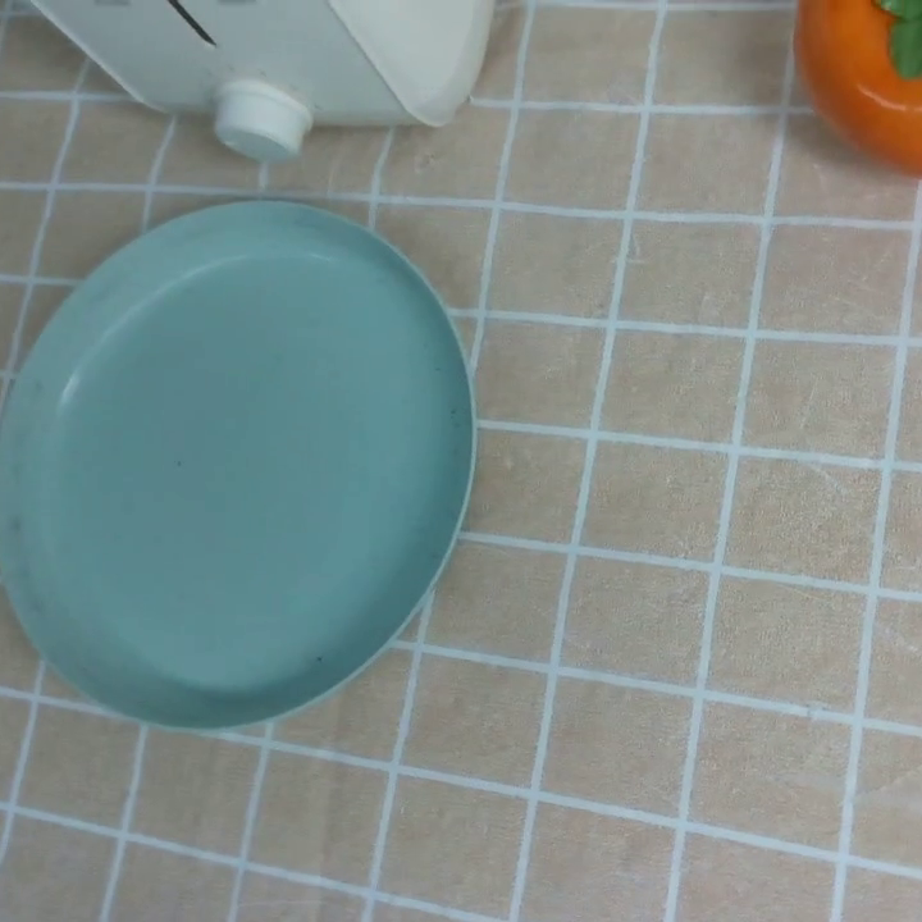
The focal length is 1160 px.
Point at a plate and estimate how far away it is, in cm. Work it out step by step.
Location: (227, 462)
Edges: (69, 683), (394, 250)
Apparent span = sqrt((394 - 69)^2 + (683 - 250)^2) = 541 px
True span: about 18.9 cm
Distance = focal length * true span / apparent span = 1160 * 18.9 / 541 = 40.5 cm
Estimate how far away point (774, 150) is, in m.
0.399
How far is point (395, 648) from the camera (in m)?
0.396
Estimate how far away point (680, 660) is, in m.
0.369
